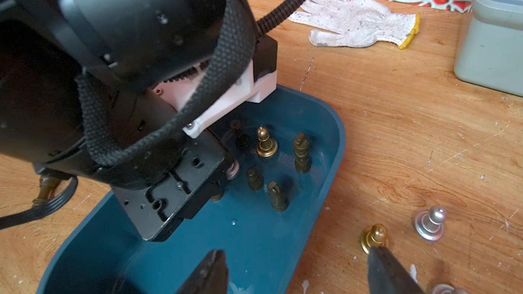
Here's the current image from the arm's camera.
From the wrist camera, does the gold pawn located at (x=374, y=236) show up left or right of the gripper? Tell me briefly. Going by the photo, right.
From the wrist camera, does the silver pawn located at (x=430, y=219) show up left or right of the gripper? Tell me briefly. Going by the photo, right.
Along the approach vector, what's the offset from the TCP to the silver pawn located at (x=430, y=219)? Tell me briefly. The silver pawn located at (x=430, y=219) is 3.7 in ahead.
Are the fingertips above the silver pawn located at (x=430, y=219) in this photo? No.
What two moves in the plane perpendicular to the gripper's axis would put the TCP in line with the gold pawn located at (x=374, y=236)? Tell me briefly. Shift 2.4 in right and 3.3 in down.
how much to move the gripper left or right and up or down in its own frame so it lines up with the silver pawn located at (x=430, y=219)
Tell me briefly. Shift 4.4 in right and 3.1 in down.
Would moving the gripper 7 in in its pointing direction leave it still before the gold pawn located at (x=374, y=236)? No.
